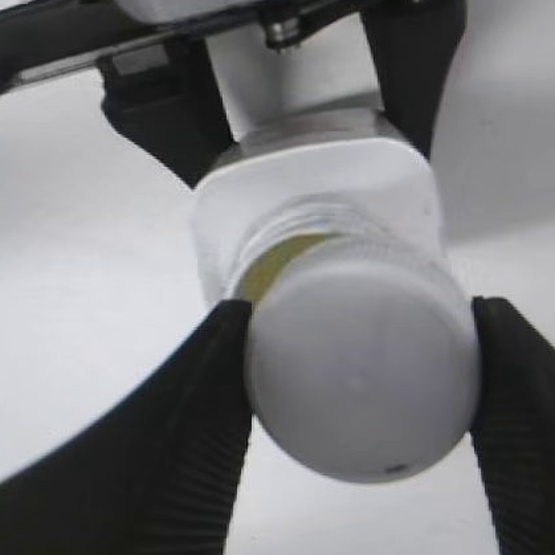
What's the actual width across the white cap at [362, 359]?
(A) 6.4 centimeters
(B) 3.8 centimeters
B
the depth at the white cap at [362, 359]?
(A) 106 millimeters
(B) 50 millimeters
A
